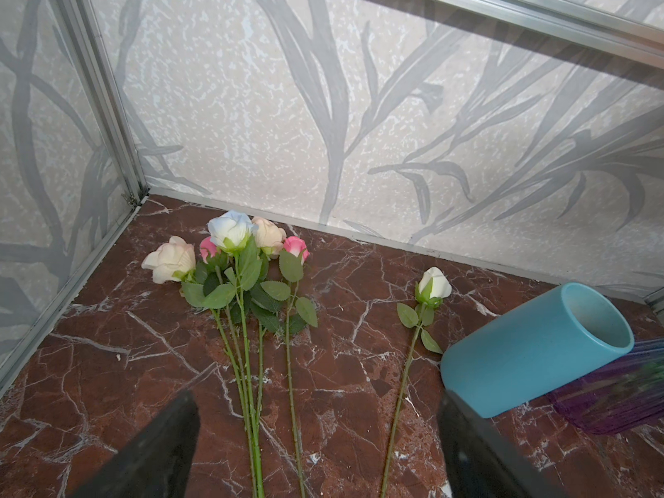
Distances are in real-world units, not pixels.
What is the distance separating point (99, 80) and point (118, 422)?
446mm

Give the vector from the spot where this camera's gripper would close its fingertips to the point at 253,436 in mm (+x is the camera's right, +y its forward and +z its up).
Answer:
(-89, 237, -161)

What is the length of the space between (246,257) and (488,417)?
1.364ft

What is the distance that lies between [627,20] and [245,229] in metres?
0.53

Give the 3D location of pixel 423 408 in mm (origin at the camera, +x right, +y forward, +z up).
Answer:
(131, 413, -217)

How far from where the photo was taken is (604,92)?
1.366ft

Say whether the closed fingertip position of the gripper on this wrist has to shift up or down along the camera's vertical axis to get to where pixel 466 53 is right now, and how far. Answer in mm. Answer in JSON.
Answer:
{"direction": "up", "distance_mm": 299}

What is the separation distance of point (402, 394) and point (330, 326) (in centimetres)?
13.9

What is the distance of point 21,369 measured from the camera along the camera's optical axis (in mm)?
321

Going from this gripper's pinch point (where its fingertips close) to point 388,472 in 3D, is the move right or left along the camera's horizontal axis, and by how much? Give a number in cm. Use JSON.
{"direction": "right", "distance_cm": 7.5}

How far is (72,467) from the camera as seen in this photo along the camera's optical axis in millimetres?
284

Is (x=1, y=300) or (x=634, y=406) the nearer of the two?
(x=1, y=300)

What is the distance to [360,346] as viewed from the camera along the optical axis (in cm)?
44.7

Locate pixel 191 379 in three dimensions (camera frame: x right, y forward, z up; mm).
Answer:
(-188, 360, -162)

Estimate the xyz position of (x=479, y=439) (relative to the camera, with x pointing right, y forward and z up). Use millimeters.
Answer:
(37, 72, -45)

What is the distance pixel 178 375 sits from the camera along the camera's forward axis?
0.36 m

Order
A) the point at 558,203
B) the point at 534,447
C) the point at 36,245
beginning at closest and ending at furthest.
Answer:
the point at 36,245
the point at 534,447
the point at 558,203

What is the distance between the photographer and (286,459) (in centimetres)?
33.6

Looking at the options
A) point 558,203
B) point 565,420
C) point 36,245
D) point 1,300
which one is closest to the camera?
point 1,300

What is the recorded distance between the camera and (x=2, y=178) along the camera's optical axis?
32.0 cm

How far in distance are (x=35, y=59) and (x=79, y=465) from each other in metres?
0.46

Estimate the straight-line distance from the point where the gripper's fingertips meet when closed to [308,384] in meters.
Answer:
0.33

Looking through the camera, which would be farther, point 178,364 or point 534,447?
point 534,447

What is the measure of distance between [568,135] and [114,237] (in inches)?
29.98

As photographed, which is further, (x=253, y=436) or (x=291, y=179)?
(x=291, y=179)

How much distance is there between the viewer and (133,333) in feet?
1.24

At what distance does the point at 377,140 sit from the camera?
482mm
